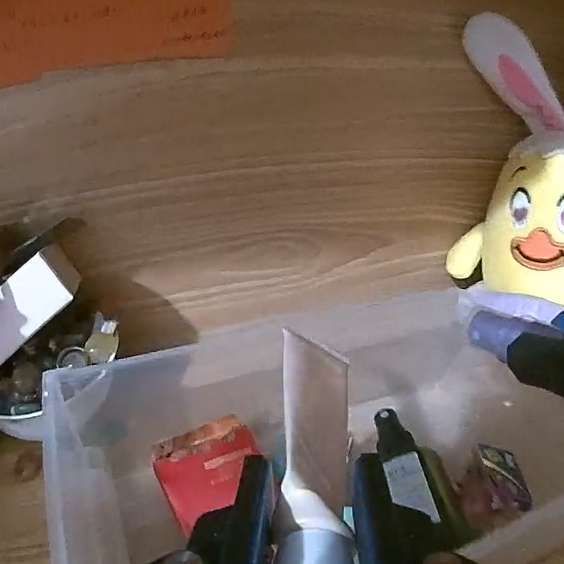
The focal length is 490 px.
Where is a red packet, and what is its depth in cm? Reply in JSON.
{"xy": [201, 463], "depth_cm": 24.3}
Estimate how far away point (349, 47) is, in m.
0.29
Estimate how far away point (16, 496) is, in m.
0.25
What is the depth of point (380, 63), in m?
0.30
